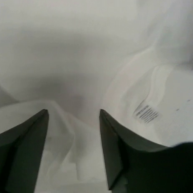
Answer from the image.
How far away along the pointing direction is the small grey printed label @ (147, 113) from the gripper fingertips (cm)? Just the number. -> 4.9
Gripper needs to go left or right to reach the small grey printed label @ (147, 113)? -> right
